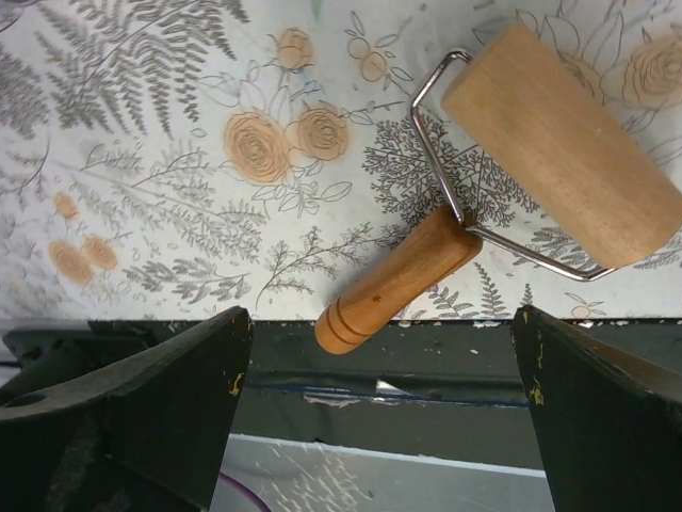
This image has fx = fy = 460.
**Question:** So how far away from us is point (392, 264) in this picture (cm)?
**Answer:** 22.6

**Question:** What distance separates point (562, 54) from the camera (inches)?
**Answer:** 6.7

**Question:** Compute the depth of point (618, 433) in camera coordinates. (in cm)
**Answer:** 7.9

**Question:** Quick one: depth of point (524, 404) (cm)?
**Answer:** 26.5

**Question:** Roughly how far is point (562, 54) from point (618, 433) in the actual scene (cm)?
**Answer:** 14.8

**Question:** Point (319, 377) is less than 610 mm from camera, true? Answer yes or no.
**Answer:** yes

